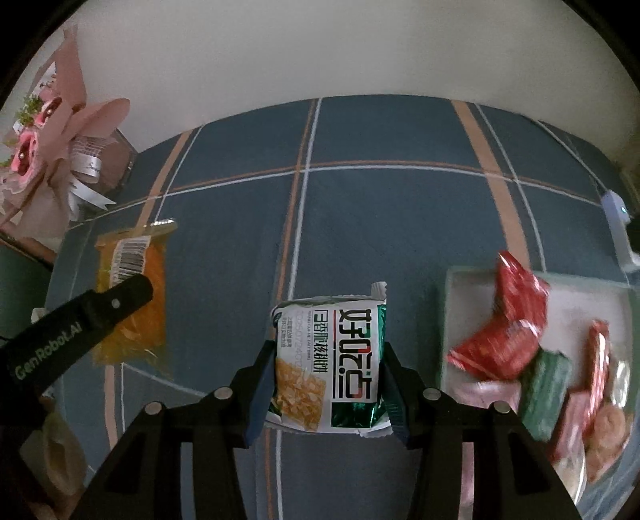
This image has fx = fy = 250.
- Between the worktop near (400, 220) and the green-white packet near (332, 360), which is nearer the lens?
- the green-white packet
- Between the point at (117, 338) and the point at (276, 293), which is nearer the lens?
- the point at (117, 338)
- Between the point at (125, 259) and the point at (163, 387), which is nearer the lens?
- the point at (125, 259)
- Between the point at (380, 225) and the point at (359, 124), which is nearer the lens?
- the point at (380, 225)
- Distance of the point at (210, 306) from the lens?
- 20.5 cm
